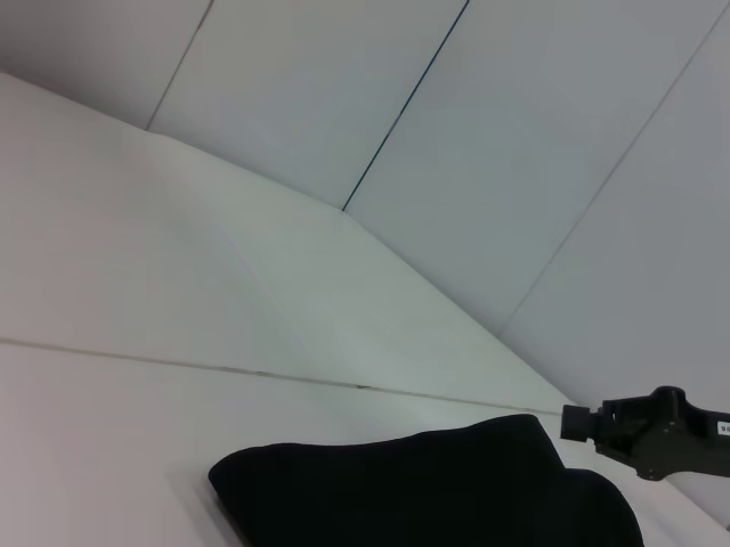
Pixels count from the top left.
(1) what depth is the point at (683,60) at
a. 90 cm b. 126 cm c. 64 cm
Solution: a. 90 cm
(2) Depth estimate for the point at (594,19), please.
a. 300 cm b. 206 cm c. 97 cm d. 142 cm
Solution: c. 97 cm
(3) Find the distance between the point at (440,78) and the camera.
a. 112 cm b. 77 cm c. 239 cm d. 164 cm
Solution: a. 112 cm
